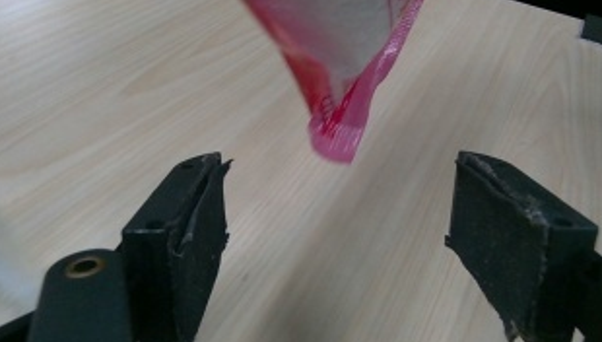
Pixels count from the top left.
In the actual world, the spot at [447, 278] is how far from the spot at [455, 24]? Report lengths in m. Approx. 0.208 m
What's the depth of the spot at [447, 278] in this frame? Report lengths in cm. Approx. 15.3 cm
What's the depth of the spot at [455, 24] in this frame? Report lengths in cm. Approx. 29.2 cm
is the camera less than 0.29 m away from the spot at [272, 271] Yes
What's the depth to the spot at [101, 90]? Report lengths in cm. Approx. 20.8 cm
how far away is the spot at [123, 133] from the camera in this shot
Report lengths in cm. Approx. 18.9 cm
